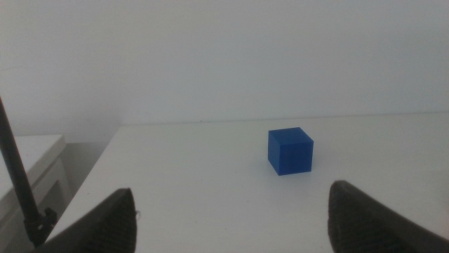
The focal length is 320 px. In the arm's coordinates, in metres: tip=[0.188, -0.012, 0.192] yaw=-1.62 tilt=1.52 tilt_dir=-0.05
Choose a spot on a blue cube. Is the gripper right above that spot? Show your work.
Blue cube: pixel (290, 143)
Spot straight below the gripper: below the image
Offset right in the image ≈ 0.088 m
Offset up in the image ≈ 0.300 m
Image right, in the arm's axes = (cos(yaw), sin(yaw)) = (cos(-1.62), sin(-1.62)) = (-0.049, -0.999)
Image up, in the arm's axes = (-sin(yaw), cos(yaw)) = (0.999, -0.049)
Move = offset right · image right + offset up · image up = 0.088 · (-0.049, -0.999) + 0.300 · (0.999, -0.049) = (0.295, -0.103) m
New position = tip + move = (0.188, -0.012) + (0.295, -0.103) = (0.483, -0.115) m
Length of the move = √(0.295² + (-0.103)²) = 0.312 m
Lined up (within 0.02 m)? 0.312 ≥ 0.02, so no
